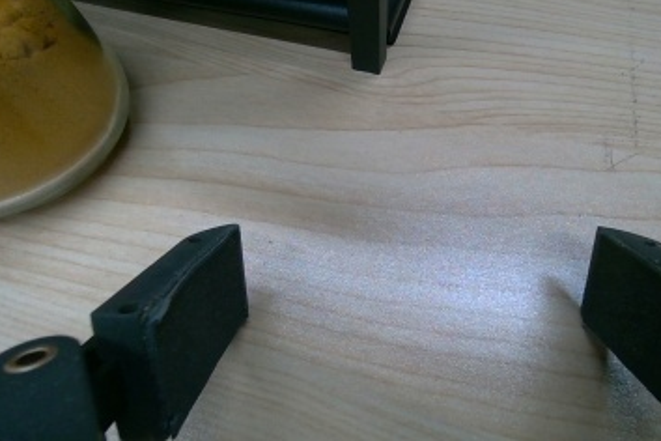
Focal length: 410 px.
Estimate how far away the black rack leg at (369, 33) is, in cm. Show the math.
Physical size ≈ 1.5 cm
Edge pixels: (350, 33), (387, 33)
Size in the image = 387 - 350 = 37 px
Distance from the camera = focal length × physical size / size in the image = 410 × 1.5 / 37 = 16.6 cm
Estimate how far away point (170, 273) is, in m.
0.07
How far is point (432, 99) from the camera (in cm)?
17.0
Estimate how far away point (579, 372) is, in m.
0.12
